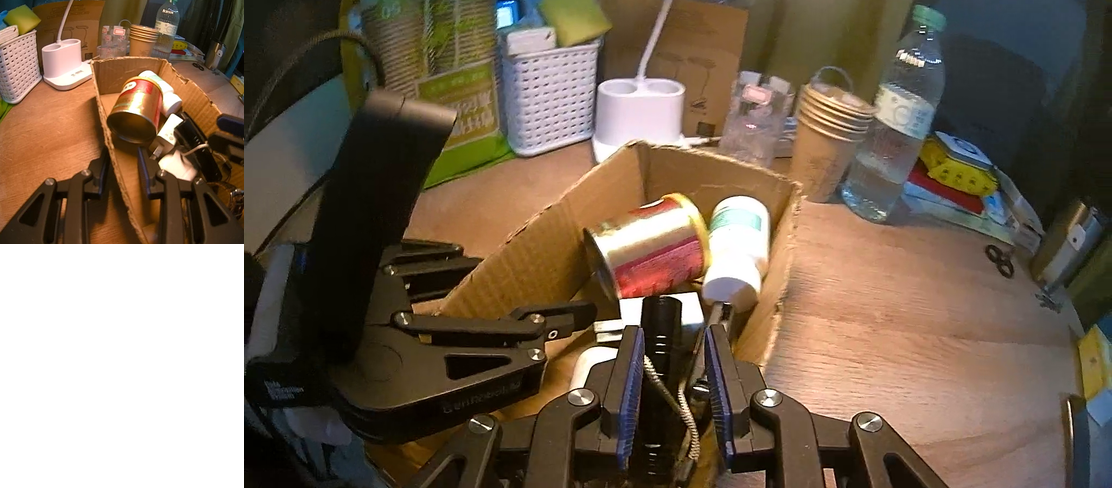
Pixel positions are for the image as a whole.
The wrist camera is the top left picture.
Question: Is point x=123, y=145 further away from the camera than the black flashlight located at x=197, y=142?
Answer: Yep.

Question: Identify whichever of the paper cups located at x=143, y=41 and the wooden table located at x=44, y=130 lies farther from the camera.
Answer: The paper cups.

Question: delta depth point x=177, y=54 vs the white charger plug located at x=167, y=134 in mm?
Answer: Around 305 mm.

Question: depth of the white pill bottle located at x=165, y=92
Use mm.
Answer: Around 153 mm.

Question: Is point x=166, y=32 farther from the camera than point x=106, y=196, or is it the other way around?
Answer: Point x=166, y=32.

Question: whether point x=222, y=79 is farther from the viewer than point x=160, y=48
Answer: Yep.

